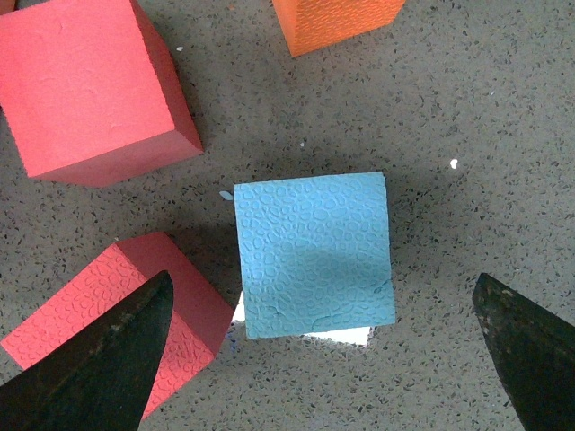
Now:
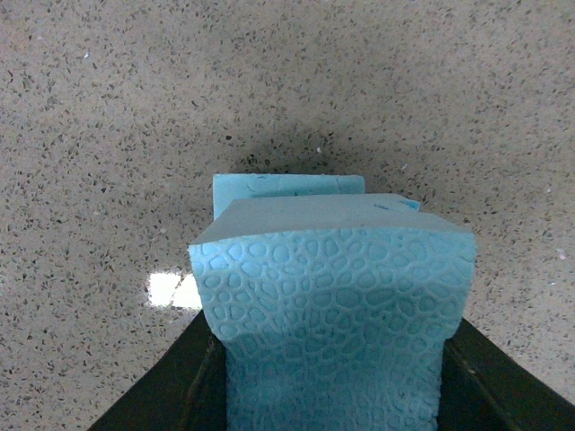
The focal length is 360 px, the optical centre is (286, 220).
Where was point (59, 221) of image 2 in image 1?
[440, 241]
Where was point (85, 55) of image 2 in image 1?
[489, 92]
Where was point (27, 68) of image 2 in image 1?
[438, 97]
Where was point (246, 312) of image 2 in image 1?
moved
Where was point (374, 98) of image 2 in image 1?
out of view
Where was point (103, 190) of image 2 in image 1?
[484, 218]
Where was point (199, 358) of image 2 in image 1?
on the gripper
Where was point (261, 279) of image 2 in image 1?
moved
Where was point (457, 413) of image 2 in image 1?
on the gripper
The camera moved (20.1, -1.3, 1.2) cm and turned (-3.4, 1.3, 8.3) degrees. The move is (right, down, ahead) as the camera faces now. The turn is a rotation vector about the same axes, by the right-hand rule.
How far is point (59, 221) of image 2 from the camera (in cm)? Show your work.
In image 1: (440, 241)
Lens distortion: small
With the camera's turn undone = (440, 241) rotated by (3.4, -1.3, -8.3) degrees = (430, 198)
Shift in x = 430 - 59 = 371 px
Pixels from centre = 430 - 286 = 144 px
Depth = (focal length * move right - pixels from centre * move ahead) / shift = (360 * 20.1 - 144 * 1.2) / 371 = (7236 - 172.8) / 371 = 7063.2 / 371 = 19.0 cm
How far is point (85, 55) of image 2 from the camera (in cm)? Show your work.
In image 1: (489, 92)
Lens distortion: small
With the camera's turn undone = (489, 92) rotated by (3.4, -1.3, -8.3) degrees = (461, 41)
Shift in x = 461 - 85 = 376 px
Pixels from centre = 461 - 286 = 175 px
Depth = (focal length * move right - pixels from centre * move ahead) / shift = (360 * 20.1 - 175 * 1.2) / 376 = (7236 - 210) / 376 = 7026 / 376 = 18.7 cm
